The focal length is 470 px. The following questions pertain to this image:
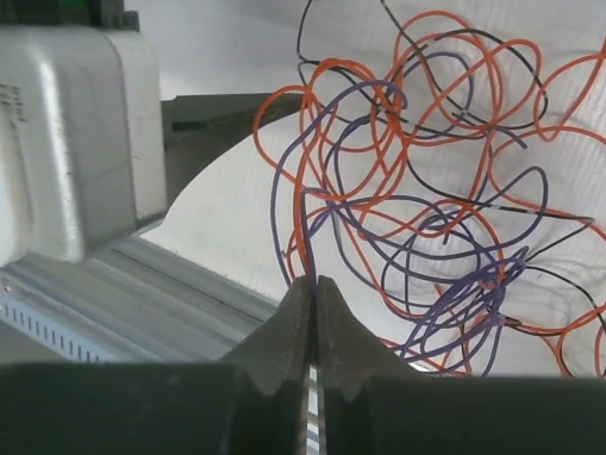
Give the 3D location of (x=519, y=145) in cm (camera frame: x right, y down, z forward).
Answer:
(11.5, -4.3, 24.2)

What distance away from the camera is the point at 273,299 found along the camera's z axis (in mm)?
336

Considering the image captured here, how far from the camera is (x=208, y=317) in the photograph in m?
0.366

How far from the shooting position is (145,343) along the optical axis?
0.403 meters

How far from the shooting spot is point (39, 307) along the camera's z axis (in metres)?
0.453

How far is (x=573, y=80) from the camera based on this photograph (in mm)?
225

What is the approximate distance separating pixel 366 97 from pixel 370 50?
0.025m

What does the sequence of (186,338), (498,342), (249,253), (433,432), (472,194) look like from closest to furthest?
1. (433,432)
2. (472,194)
3. (498,342)
4. (249,253)
5. (186,338)

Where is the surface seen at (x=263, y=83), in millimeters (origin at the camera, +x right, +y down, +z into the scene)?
(-24, -89, 289)

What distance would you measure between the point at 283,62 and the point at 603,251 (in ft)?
0.682

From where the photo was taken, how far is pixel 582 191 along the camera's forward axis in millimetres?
236

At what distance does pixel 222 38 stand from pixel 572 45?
0.646 ft

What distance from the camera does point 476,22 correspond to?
0.236 meters

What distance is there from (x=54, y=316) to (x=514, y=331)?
40.4 cm

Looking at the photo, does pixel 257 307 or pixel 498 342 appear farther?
pixel 257 307

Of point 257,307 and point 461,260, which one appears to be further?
point 257,307

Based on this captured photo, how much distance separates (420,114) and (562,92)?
71mm

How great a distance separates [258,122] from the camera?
0.659 ft

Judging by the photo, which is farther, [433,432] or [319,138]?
[319,138]

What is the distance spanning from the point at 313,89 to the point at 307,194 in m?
0.064

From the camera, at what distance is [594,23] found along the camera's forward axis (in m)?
0.216

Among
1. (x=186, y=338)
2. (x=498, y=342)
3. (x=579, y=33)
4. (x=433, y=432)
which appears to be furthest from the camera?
(x=186, y=338)

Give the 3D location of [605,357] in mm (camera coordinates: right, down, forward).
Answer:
(174, 75, 258)
